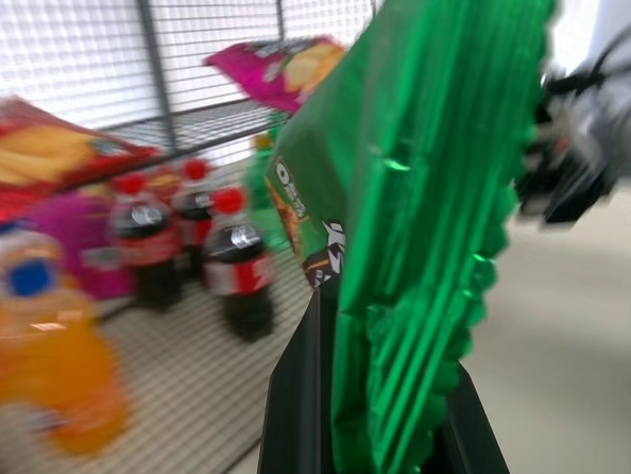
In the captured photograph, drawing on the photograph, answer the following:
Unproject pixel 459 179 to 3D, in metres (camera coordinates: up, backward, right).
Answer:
(0.007, -0.053, 0.018)

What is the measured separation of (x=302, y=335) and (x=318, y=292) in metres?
0.013

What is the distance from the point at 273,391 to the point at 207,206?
1.340ft

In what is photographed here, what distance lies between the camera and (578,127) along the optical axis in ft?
0.961

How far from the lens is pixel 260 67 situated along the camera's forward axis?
17.33 inches

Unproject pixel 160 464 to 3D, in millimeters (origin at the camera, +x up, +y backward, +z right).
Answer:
(-171, -304, -116)

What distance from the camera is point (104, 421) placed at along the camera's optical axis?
0.312 metres

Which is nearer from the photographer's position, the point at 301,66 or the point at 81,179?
the point at 81,179

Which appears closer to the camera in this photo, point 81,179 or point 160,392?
point 81,179

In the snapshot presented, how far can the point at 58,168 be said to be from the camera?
0.766 feet

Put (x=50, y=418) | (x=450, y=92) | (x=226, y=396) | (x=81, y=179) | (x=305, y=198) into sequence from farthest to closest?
(x=226, y=396) → (x=50, y=418) → (x=81, y=179) → (x=305, y=198) → (x=450, y=92)

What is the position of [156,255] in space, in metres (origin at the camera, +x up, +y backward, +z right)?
(-0.020, -0.432, -0.165)

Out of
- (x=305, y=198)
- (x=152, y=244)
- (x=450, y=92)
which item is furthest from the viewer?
(x=152, y=244)

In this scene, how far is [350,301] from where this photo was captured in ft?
0.199

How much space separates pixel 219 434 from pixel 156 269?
0.189 m

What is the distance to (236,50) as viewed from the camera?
467mm

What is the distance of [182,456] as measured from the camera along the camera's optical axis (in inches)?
12.18

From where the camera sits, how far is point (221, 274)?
1.246 ft

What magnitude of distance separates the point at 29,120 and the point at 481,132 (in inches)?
11.97

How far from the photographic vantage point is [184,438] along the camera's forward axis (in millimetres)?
324

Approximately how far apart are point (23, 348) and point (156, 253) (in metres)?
0.177

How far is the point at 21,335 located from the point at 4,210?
0.100 m
